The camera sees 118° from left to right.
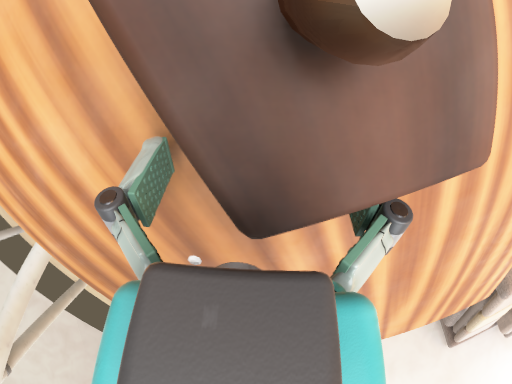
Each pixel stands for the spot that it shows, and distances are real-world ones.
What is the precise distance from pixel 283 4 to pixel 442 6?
2.4 centimetres

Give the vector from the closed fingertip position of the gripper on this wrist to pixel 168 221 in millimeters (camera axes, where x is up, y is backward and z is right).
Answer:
(-44, -55, -70)

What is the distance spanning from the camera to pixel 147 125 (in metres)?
0.14

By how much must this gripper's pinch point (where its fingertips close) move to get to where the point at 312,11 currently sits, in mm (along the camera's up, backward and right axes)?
(2, 111, 7)

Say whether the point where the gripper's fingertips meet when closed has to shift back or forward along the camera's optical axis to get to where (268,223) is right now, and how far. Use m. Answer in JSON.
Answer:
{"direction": "back", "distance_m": 0.058}

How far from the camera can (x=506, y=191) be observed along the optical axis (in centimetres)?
16.3

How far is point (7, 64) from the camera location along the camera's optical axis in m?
0.10

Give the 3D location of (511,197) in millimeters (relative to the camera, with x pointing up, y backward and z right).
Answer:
(-6, -168, 279)

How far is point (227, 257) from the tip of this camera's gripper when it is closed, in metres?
0.12

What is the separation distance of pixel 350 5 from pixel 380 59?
0.038 ft

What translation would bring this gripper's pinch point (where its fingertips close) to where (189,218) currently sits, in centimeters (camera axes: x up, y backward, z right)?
(-4.1, -5.2, -5.1)

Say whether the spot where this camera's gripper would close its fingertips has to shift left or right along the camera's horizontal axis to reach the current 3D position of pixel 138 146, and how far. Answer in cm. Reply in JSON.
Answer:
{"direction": "left", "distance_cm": 7.5}

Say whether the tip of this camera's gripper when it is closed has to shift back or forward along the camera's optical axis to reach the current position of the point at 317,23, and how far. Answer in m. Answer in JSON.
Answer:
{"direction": "back", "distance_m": 0.110}

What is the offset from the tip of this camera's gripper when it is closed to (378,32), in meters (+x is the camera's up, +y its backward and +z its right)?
(-0.003, 0.115, 0.013)

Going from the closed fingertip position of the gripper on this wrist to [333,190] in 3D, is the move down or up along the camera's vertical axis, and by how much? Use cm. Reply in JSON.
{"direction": "down", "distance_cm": 2.0}

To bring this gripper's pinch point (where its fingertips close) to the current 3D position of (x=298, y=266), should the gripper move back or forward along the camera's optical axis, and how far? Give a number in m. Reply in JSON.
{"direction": "forward", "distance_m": 0.093}

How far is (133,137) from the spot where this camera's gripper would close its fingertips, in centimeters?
7.9

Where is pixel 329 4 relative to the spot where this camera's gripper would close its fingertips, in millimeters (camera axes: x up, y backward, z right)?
(0, 114, 8)

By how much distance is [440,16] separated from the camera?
1.7 centimetres

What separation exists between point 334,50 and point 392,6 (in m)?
0.01
